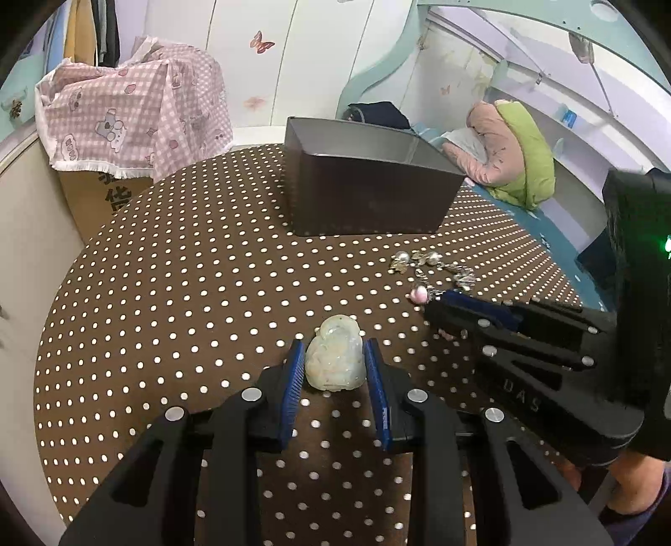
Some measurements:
Looking at point (x=265, y=216) and point (x=526, y=258), what sits nearer the lens is point (x=265, y=216).
Of point (x=369, y=344) and point (x=179, y=93), the shallower in depth is point (x=369, y=344).
The camera is separated from point (x=406, y=470) by 10.4 cm.
Judging by eye, point (x=342, y=293) is 17.1 cm from the camera.
The direct distance between point (x=342, y=293) and point (x=369, y=344) works out to 5.9 cm.
The range from the camera to point (x=239, y=174) is 24.6 cm.
Going straight from point (x=265, y=216) to point (x=406, y=470) covers 20.6 cm.
